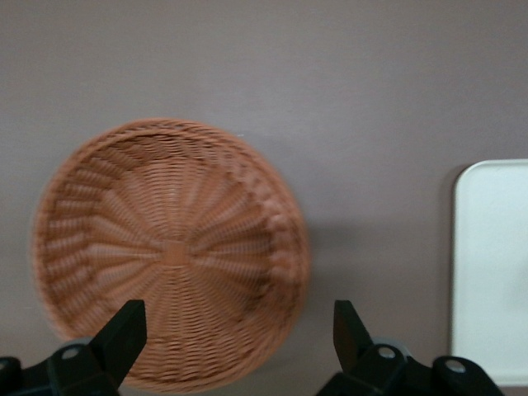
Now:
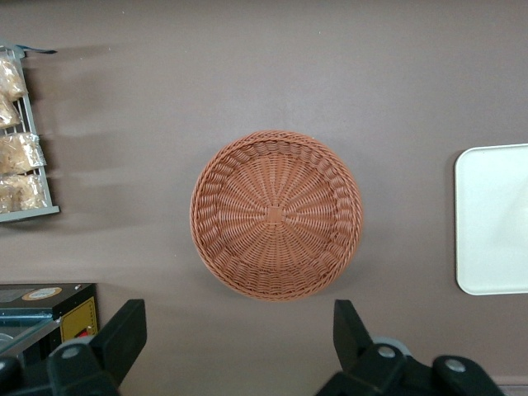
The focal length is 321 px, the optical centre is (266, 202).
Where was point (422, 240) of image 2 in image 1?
[403, 297]
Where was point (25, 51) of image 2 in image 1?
out of view
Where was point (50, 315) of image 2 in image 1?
out of view
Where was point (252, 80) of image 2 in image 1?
[150, 41]
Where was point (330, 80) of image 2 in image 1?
[269, 47]
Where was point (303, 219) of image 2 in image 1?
[220, 262]
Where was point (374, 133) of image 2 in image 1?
[334, 131]
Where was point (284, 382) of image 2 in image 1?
out of view
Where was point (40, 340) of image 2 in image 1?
out of view
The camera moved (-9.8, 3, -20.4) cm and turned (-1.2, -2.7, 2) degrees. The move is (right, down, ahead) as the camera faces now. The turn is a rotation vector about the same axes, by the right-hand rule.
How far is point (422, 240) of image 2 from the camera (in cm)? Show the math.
Match in image 1: (403, 297)
Lens distortion: small
Without the rotation = (403, 297) rotated by (1.2, 2.7, -2) degrees = (424, 287)
Disparity in y = 287 - 240 = 47 px
Pixels from centre = 287 - 202 = 85 px
Depth = (focal length · move down - pixels from centre · move ahead) / disparity = (321 · 3 - 85 · (-20.4)) / 47 = (963 - (-1734)) / 47 = 2697 / 47 = 57.4 cm
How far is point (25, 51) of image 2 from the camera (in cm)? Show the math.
Match in image 1: out of view, so can't triangulate
Estimated depth ≈ 59.9 cm
